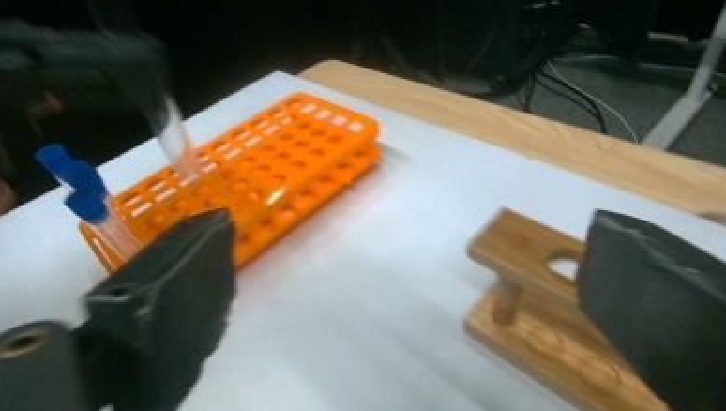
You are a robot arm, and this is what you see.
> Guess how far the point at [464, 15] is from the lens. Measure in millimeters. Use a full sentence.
The range from the camera to the point at [464, 15] is 1473 mm.
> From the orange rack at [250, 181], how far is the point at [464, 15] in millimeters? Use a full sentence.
distance from the orange rack at [250, 181] to the point at [464, 15] is roughly 1397 mm
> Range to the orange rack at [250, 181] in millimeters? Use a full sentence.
The orange rack at [250, 181] lies at roughly 335 mm from the camera.
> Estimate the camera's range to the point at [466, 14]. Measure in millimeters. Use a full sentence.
The photo places the point at [466, 14] at a depth of 1461 mm.
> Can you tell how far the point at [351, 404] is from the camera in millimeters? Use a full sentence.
The point at [351, 404] appears at a camera distance of 238 mm.
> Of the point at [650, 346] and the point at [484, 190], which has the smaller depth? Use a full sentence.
Out of the point at [650, 346] and the point at [484, 190], closest to the camera is the point at [650, 346].
